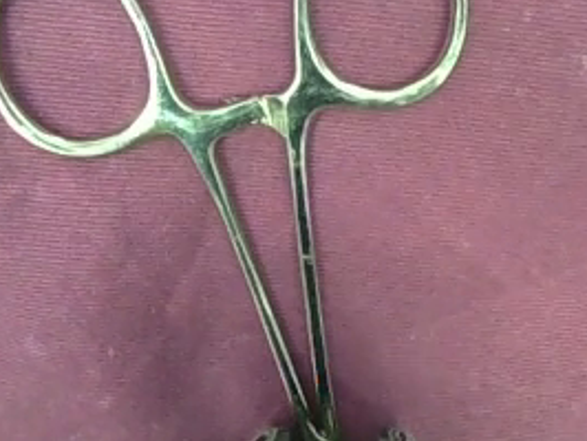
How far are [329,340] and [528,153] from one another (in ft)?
0.142

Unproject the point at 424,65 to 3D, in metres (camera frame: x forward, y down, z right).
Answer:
(0.123, -0.022, 0.019)

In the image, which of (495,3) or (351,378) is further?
(351,378)

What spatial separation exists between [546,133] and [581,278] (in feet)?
0.085

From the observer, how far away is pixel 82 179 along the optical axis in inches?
5.11

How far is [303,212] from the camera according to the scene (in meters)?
0.131

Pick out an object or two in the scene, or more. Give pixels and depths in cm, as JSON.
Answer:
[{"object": "metal clamp", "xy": [270, 111], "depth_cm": 12.6}]

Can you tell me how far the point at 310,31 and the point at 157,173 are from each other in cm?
3.0

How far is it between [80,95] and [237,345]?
45 millimetres

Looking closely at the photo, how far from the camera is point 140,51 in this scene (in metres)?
0.124

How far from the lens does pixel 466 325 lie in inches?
5.44

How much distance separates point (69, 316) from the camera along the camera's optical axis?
0.453ft

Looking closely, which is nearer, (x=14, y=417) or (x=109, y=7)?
(x=109, y=7)

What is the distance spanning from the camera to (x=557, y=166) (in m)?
0.128

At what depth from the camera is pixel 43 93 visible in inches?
4.96

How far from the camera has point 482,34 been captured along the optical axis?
121mm

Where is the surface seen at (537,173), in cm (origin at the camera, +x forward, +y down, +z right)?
(12.8, -0.7, 3.7)
